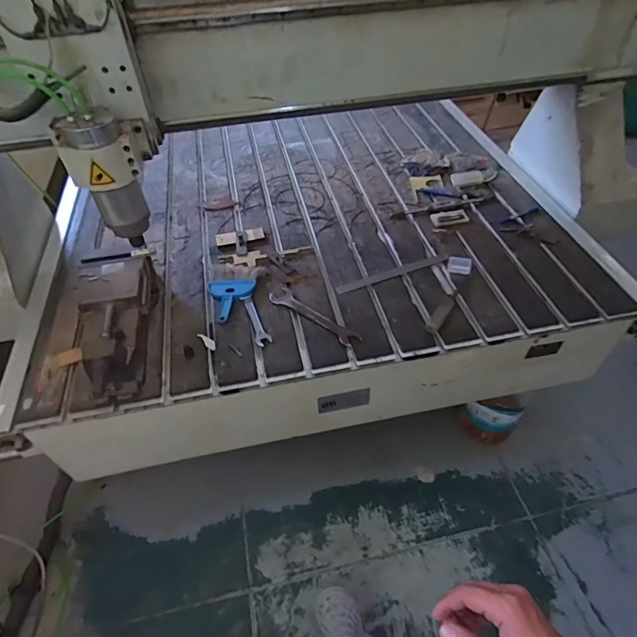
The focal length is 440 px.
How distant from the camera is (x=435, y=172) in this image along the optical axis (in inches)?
57.81

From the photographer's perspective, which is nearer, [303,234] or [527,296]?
[527,296]

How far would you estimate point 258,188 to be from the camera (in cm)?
144.0

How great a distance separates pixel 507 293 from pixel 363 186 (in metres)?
0.582

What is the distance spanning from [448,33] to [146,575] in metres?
1.726

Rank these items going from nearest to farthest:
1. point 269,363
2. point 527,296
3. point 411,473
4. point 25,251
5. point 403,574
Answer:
point 269,363
point 527,296
point 25,251
point 403,574
point 411,473

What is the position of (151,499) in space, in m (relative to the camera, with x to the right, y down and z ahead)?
(-0.565, 0.610, 1.490)

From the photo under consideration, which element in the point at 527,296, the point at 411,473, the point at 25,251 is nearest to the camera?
the point at 527,296

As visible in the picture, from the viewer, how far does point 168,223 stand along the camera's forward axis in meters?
1.312

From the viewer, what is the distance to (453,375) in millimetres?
1085

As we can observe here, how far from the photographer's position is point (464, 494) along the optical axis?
1510 millimetres

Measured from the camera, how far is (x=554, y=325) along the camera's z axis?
3.351 feet

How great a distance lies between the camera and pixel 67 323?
1055mm

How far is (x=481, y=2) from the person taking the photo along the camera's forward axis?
994 millimetres

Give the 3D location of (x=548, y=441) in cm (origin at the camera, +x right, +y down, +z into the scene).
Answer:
(83.9, 44.9, 161.1)

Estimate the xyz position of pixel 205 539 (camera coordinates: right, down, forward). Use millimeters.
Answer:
(-368, 719, 1438)

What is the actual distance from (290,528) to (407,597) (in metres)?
0.402

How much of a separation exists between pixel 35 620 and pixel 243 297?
3.753ft

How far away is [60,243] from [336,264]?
32.50 inches

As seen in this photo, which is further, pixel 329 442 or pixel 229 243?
pixel 329 442

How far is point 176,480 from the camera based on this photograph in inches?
59.48

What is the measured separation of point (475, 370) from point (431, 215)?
498 millimetres

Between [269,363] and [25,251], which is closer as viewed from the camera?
[269,363]
